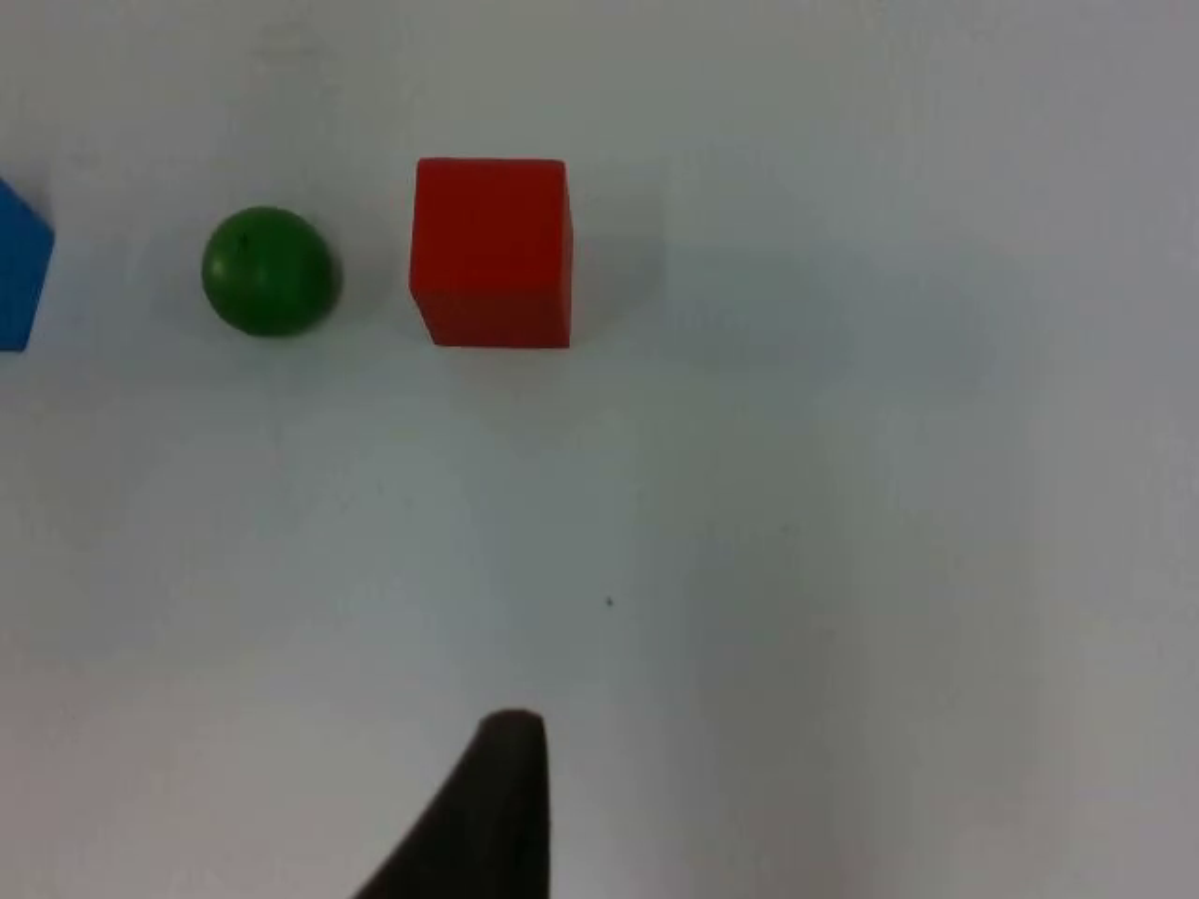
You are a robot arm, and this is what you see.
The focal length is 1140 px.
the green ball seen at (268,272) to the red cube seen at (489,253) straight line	7.7 centimetres
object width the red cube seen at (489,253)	5.1 centimetres
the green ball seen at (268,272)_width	4.5 centimetres
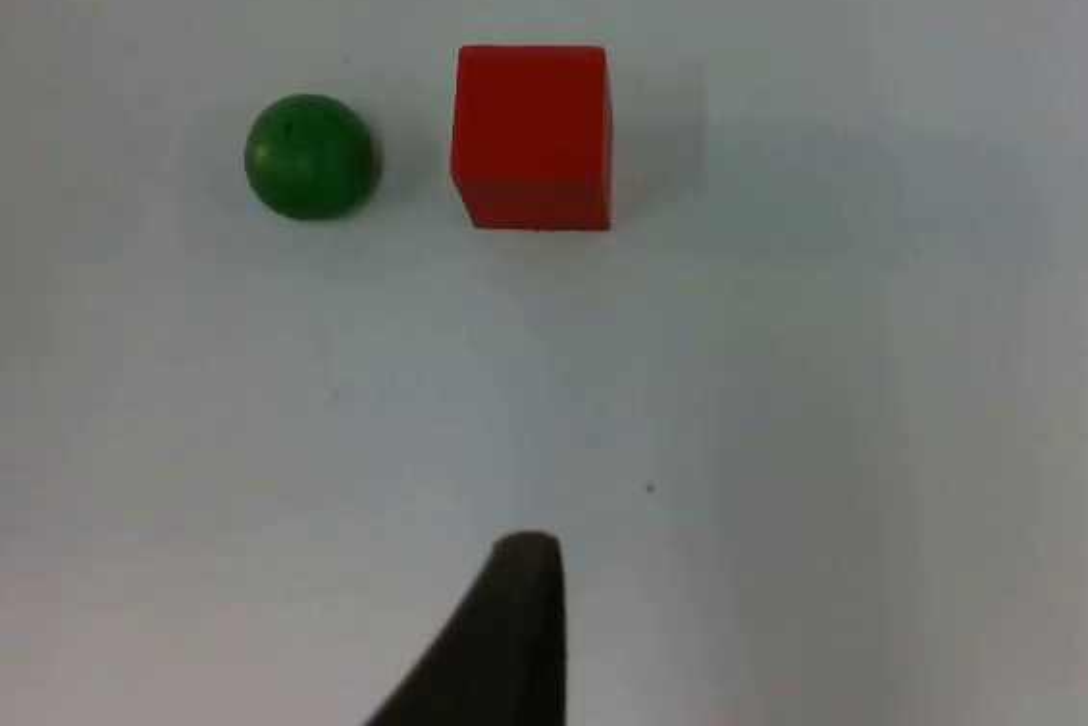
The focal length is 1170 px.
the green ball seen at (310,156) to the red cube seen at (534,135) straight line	7.8 centimetres
